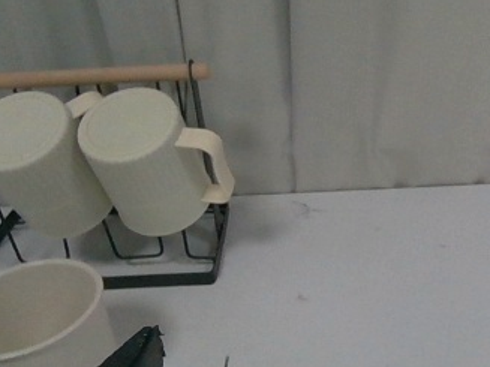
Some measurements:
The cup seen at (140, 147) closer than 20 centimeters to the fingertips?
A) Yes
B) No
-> B
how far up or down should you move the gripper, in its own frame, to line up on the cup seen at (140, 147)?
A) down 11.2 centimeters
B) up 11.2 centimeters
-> A
